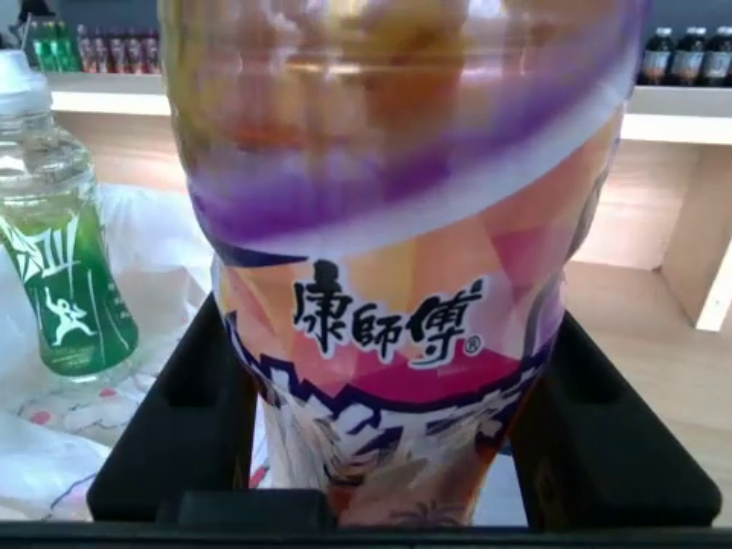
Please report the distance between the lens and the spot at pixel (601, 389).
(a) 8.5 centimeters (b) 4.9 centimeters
a
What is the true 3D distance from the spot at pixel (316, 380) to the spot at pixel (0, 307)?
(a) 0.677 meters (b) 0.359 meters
b
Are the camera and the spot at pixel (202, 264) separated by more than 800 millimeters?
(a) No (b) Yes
a
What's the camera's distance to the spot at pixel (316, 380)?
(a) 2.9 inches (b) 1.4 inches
a
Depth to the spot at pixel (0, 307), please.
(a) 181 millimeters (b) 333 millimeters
b
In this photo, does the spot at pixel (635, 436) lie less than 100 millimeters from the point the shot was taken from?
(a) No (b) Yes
b
